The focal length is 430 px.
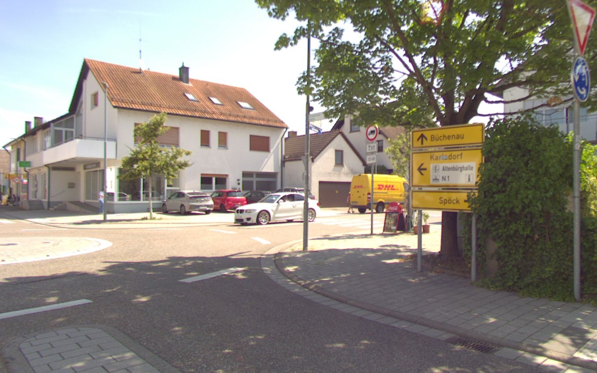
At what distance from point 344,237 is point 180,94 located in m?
23.7

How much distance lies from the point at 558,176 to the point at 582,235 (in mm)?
898

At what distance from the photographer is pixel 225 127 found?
108ft

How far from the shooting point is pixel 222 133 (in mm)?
32872

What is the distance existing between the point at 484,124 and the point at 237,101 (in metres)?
32.9

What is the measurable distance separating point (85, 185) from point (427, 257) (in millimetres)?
31892

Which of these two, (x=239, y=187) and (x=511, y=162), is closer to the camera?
(x=511, y=162)

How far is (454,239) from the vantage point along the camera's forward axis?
1341cm

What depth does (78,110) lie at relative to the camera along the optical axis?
36416mm

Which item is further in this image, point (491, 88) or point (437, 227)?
point (437, 227)

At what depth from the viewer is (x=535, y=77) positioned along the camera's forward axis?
807 centimetres

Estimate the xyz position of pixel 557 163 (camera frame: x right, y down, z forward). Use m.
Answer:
(3.72, -0.32, 5.90)

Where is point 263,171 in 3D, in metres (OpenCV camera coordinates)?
(-2.76, -1.20, 35.04)

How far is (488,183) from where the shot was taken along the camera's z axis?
6.45 meters

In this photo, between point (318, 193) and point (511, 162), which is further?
point (318, 193)

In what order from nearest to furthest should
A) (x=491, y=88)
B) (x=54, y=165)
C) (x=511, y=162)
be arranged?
(x=511, y=162) → (x=491, y=88) → (x=54, y=165)

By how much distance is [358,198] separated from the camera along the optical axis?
1141 inches

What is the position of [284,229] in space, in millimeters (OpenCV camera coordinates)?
(-568, 1742, 17999)

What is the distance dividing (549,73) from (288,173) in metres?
29.4

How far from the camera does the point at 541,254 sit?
20.6 ft

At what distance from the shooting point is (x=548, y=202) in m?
6.46

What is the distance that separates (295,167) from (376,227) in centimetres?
1654

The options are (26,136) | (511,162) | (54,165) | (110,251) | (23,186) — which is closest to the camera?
(511,162)
